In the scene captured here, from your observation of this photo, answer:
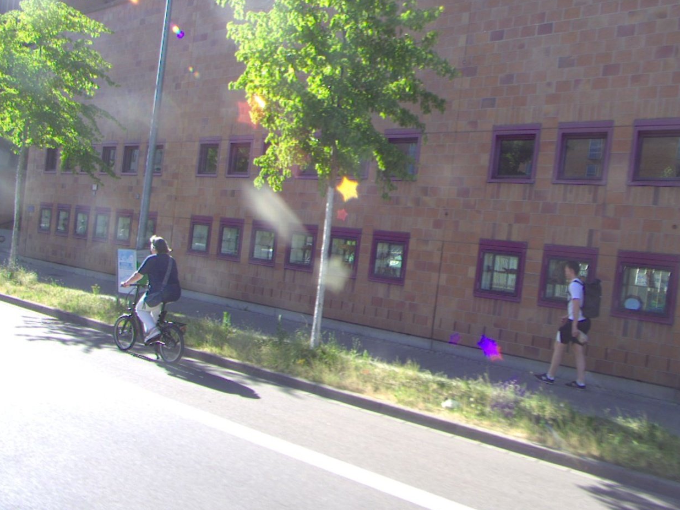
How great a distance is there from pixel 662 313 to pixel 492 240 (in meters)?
2.99

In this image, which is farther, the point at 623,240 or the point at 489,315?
the point at 489,315

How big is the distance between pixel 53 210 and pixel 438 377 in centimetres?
1674

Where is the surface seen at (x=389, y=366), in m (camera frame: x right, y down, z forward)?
(0.75, 1.63, 8.17)

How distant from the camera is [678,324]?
24.9 ft

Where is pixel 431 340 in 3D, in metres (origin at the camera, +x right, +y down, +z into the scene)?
(1.77, 1.56, 10.19)

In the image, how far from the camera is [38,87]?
14.5m

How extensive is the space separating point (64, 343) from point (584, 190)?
328 inches

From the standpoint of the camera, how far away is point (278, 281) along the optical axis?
12.8 m

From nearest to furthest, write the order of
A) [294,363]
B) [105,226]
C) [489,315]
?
[294,363]
[489,315]
[105,226]

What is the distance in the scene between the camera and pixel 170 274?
768 centimetres

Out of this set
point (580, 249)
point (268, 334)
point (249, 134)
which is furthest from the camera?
point (249, 134)

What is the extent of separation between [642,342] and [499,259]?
9.18ft

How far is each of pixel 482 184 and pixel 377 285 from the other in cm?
288

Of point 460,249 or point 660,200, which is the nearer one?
point 660,200

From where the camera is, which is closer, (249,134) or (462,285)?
(462,285)

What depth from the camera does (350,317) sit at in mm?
11420

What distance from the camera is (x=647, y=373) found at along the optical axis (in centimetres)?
777

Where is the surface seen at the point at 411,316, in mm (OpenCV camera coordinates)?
(1411, 1151, 10509)

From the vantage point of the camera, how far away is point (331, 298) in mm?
11763

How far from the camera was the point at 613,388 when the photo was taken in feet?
26.6

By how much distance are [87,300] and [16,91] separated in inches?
195

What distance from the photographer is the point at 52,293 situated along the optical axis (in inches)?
529
